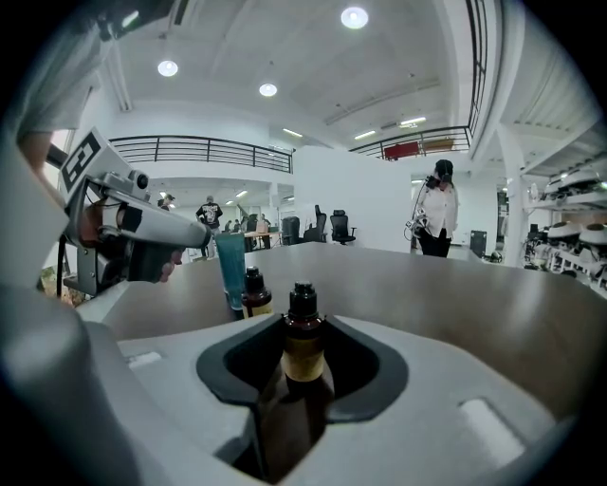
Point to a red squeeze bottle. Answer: Not found.
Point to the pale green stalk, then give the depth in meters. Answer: No pale green stalk in view.
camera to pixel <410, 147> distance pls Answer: 3.43 meters.
